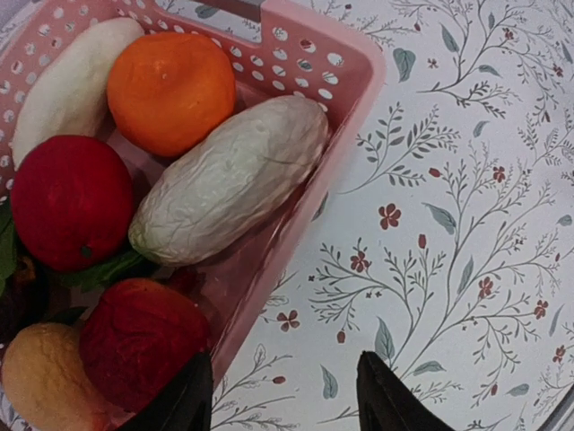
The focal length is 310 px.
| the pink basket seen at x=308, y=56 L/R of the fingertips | right |
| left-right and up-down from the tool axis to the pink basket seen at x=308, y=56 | 1 centimetre right / 10 centimetres up |
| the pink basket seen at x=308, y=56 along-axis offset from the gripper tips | 9 centimetres |
